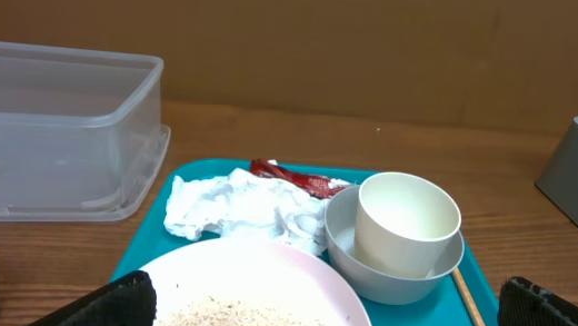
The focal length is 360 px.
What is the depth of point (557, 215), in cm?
45.1
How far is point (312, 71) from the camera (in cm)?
57.3
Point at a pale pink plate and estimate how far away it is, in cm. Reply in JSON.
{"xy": [240, 268], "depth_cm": 29.2}
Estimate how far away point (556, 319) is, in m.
0.073
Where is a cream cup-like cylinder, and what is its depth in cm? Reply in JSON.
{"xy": [408, 224], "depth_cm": 30.1}
